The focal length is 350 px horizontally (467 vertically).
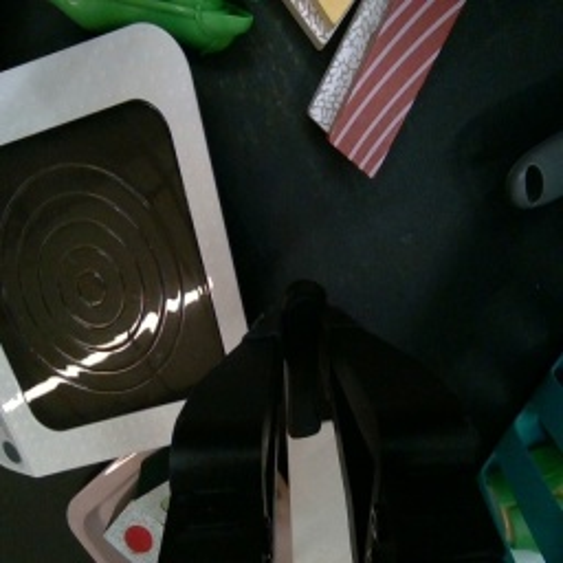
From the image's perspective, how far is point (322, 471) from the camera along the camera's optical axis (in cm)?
22.1

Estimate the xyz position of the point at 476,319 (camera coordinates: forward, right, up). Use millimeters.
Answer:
(195, 110, -17)

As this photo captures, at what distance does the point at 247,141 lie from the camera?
0.17 meters

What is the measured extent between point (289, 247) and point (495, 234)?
11.1cm

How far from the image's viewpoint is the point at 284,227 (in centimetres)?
18.0

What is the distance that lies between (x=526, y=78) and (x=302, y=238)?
0.12 m

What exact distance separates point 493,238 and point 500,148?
35 mm

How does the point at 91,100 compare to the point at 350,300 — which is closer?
the point at 91,100

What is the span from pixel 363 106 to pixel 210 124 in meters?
0.07

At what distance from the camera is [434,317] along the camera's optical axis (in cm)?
19.5

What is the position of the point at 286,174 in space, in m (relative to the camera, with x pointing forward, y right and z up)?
(0.173, 0.002, 0.039)

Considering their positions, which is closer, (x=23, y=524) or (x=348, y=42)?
(x=348, y=42)

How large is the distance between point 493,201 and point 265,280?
124 mm

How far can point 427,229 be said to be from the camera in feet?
0.60

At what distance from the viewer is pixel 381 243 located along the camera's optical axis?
18.4 cm

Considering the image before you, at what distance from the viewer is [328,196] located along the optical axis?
177mm

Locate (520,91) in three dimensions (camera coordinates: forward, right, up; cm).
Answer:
(16.6, 11.5, 6.9)

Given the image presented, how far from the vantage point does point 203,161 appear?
14.7 centimetres

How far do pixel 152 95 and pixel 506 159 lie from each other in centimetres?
17.1

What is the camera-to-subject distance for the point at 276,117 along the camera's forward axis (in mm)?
167
